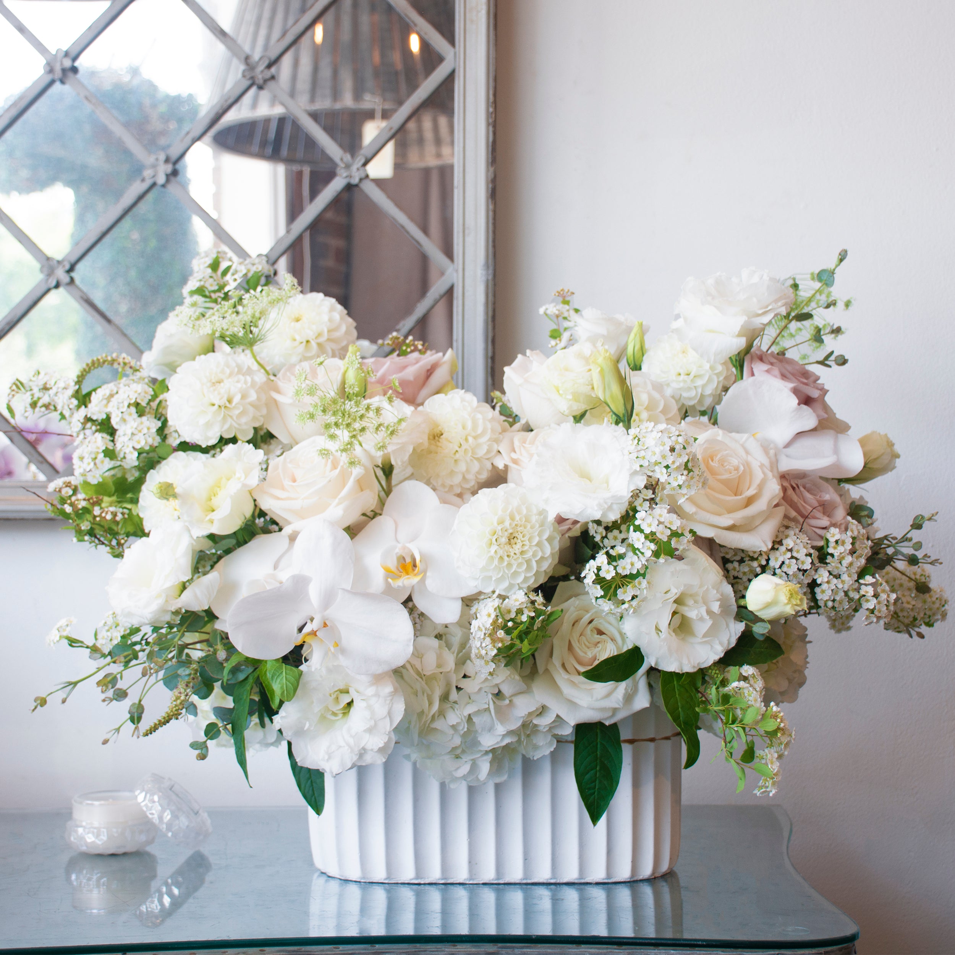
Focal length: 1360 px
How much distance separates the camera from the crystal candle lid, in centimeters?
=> About 103.7 cm.
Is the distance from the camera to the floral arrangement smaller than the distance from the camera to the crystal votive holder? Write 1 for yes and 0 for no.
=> 1
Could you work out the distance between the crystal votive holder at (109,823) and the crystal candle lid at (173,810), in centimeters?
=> About 4.8 cm.
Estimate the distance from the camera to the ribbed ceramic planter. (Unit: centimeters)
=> About 92.2 cm.
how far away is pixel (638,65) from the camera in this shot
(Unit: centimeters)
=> About 119.2 cm.
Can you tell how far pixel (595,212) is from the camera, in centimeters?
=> About 119.8 cm.
